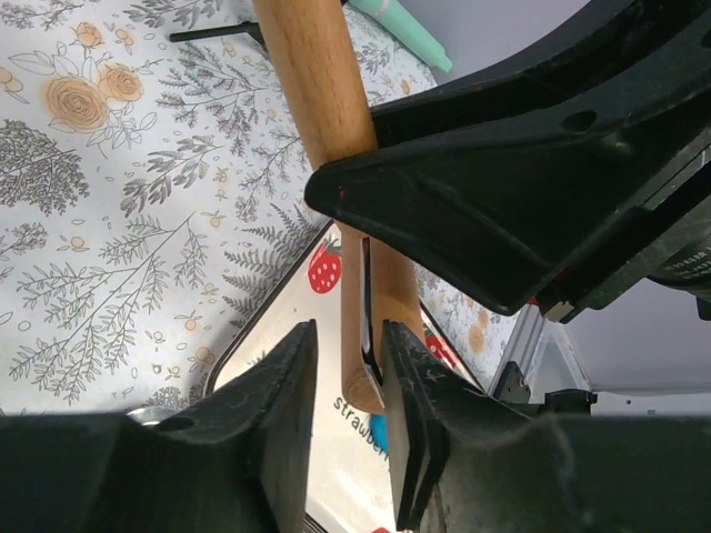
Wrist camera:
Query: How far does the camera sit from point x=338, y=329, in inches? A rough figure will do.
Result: 19 in
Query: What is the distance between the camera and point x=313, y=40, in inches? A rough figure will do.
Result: 5 in
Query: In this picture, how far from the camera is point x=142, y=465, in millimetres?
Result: 33 mm
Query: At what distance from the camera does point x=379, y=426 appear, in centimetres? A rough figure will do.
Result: 48 cm
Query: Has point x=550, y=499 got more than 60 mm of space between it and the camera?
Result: no
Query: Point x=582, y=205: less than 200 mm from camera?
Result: yes
